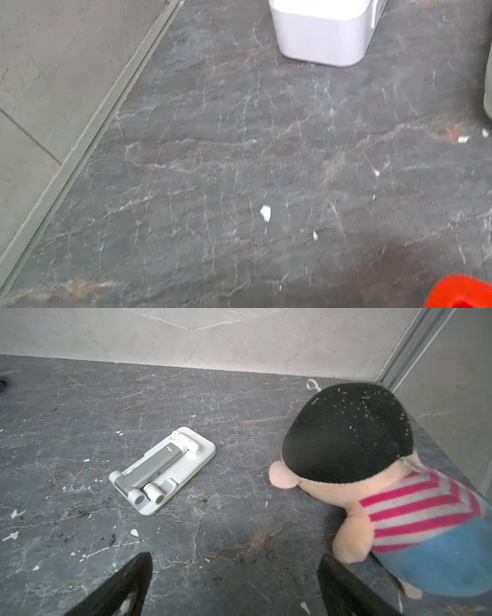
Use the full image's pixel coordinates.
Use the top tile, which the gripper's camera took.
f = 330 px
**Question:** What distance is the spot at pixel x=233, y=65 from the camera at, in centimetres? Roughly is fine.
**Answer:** Approximately 30cm

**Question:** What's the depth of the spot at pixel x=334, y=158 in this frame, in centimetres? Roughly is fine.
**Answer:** Approximately 21cm

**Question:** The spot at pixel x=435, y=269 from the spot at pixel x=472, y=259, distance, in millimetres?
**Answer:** Approximately 19mm

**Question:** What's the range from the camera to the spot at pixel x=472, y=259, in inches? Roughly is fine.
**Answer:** Approximately 6in

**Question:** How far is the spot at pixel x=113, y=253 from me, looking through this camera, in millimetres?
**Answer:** Approximately 215mm

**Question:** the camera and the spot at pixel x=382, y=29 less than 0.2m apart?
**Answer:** Nope

